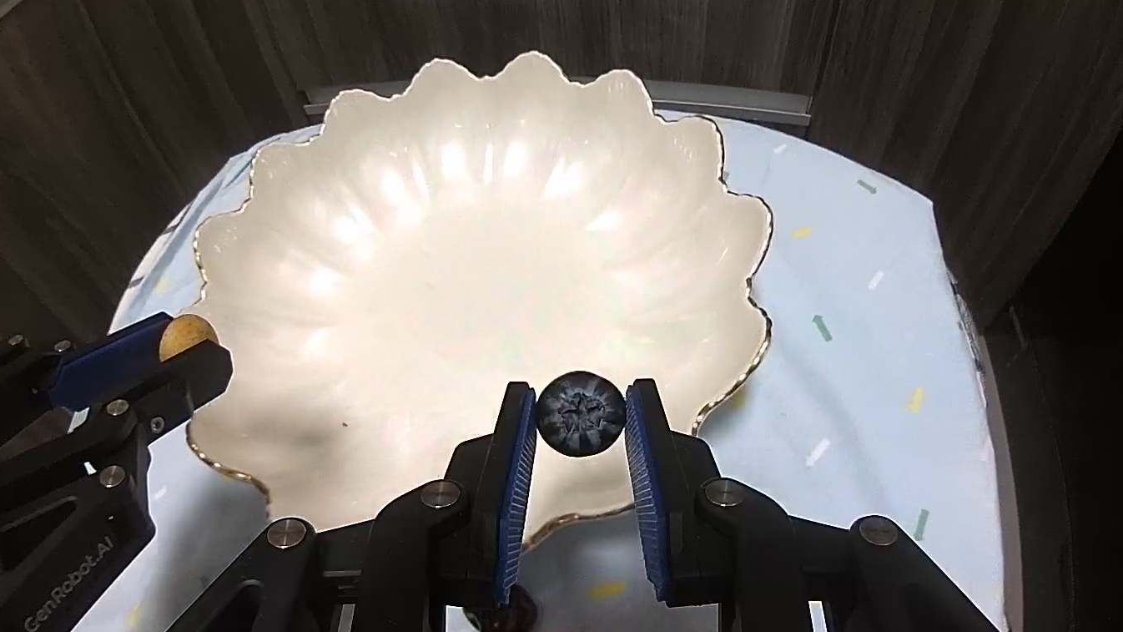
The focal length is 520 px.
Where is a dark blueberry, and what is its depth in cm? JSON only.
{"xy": [578, 411], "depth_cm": 11.6}
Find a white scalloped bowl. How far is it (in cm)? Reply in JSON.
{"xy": [467, 234], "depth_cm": 29.8}
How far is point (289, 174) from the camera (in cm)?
27.1
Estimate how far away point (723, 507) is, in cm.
7.0
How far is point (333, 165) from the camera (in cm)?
28.9
